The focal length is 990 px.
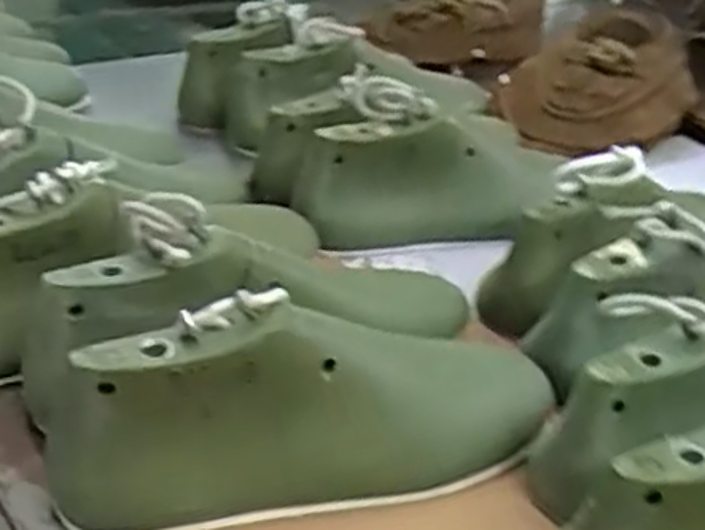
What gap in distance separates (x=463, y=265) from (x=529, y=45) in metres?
0.479

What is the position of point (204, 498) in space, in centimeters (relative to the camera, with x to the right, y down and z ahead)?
(-6.4, 10.1, 42.5)

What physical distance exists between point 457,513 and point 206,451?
12.6 cm

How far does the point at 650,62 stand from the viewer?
0.908 metres

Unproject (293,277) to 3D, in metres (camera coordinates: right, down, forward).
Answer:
(-0.031, 0.007, 0.513)

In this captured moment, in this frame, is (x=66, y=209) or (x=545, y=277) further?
(x=545, y=277)

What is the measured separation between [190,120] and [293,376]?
17.97 inches

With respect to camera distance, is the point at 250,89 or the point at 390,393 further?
the point at 250,89

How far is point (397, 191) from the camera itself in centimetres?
66.7

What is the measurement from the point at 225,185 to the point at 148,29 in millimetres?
509

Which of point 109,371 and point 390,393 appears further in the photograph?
point 390,393

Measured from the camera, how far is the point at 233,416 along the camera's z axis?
1.393 feet

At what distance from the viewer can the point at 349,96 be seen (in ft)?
2.292

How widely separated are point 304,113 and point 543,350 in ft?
0.799

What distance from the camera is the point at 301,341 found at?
435 mm

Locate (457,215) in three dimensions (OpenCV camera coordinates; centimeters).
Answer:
(7.2, -3.4, 69.0)

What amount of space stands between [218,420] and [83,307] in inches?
3.48

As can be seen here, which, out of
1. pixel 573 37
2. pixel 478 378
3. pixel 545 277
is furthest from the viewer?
pixel 573 37

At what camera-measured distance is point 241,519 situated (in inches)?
17.29

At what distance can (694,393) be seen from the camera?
0.462m

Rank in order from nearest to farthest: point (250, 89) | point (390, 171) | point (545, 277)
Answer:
point (545, 277) → point (390, 171) → point (250, 89)

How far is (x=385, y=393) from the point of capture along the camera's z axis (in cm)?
47.2

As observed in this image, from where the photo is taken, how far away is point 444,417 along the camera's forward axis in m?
0.495
